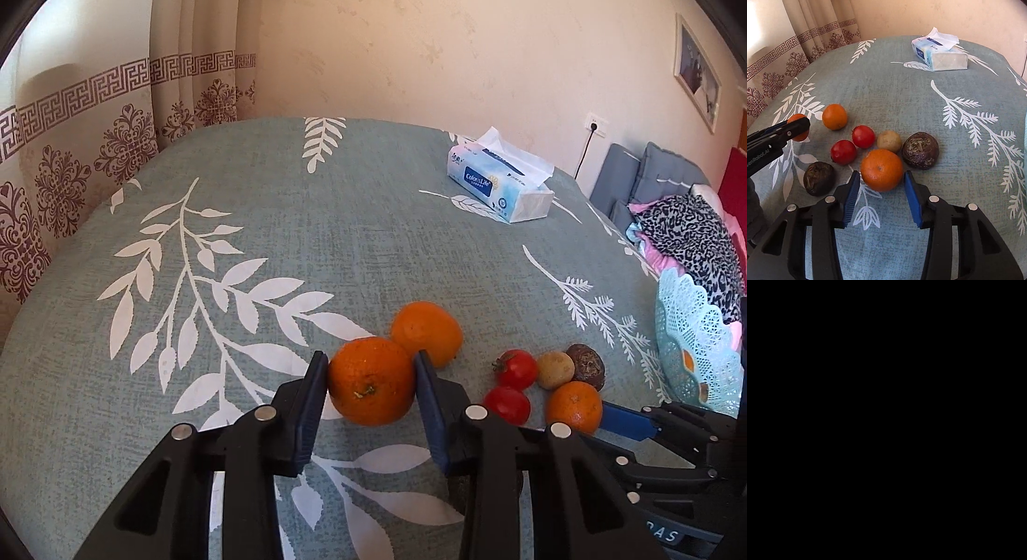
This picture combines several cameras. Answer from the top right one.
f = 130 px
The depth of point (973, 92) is 18.3 centimetres.
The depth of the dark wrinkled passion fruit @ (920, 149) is 12.1 centimetres.
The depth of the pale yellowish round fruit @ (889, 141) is 13.1 centimetres.
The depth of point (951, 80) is 20.6 centimetres.
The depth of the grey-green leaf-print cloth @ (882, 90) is 21.9 centimetres.
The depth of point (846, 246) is 9.3 centimetres.
